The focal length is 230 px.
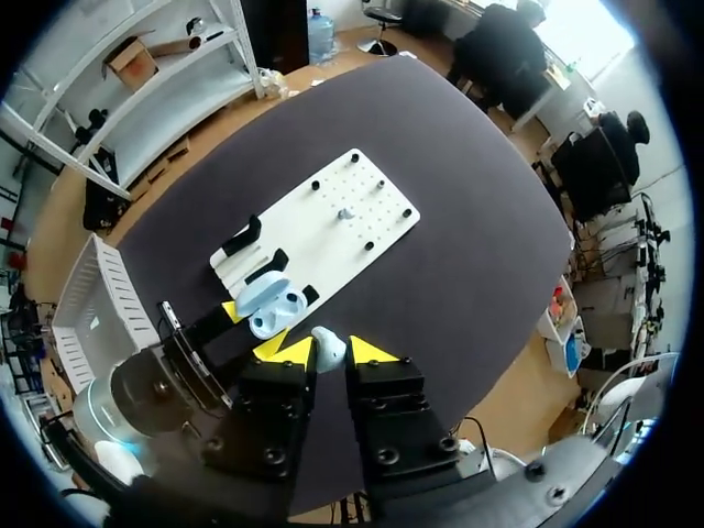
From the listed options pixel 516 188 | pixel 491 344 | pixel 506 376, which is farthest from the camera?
pixel 506 376

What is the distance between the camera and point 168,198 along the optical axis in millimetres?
336

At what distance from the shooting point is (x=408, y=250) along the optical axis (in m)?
0.343

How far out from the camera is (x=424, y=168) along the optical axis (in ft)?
1.215

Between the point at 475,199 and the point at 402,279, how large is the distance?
0.705 feet

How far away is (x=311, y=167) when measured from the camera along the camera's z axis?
1.173 feet

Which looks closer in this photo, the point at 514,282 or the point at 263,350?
the point at 263,350

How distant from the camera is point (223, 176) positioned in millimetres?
347

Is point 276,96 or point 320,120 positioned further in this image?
point 276,96

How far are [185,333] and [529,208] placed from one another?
0.623 metres

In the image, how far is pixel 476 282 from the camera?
0.343 m

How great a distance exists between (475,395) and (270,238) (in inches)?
17.46

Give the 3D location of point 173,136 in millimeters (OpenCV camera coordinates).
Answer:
(-1013, -737, 1019)

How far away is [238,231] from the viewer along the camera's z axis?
0.333 m

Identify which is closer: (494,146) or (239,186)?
(239,186)

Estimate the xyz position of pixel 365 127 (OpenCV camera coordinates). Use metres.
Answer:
(0.050, -0.239, 0.379)

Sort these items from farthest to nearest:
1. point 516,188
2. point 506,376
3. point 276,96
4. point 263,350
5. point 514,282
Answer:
point 276,96 → point 506,376 → point 516,188 → point 514,282 → point 263,350

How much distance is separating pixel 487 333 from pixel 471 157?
1.115 ft

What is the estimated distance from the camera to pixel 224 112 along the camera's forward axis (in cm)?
121.2

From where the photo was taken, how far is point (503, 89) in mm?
1160

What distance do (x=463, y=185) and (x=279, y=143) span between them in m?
0.339

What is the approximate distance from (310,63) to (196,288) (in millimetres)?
1803

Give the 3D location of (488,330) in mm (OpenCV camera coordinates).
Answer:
(263, 129, 331)
